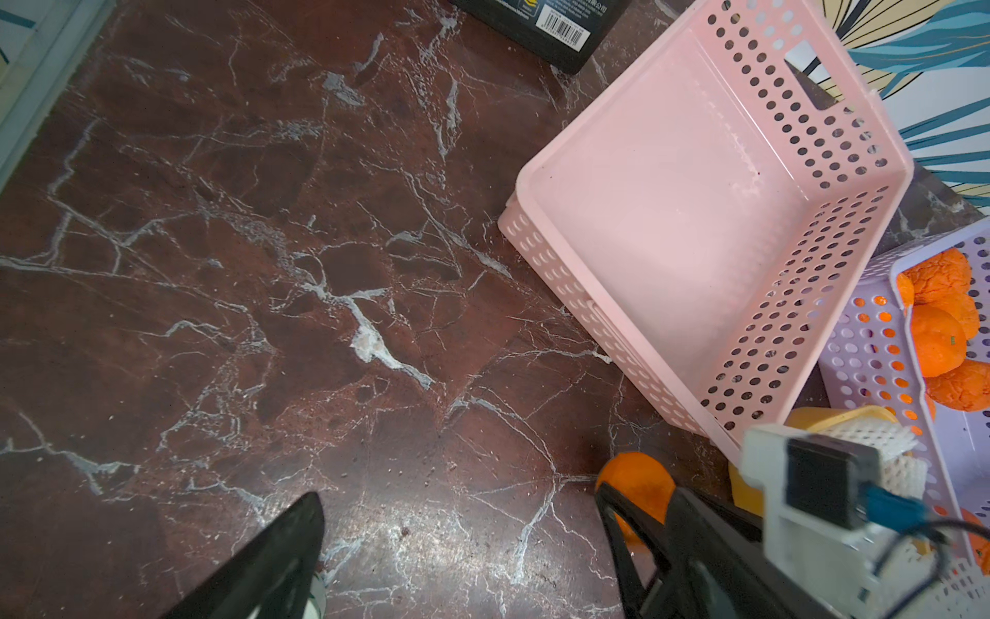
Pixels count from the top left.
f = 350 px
Measured against the claw, the pink basket at [699, 213] lies right.
The distance separating the orange at [637, 475] from the fingertips is 20.6 cm.
In gripper coordinates, the vertical delta from the gripper's pointing axis to the pink basket at [699, 213] is 0.9 cm up.
For the fingertips to be even with the pink basket at [699, 213], the arm must advance 29.3 cm.
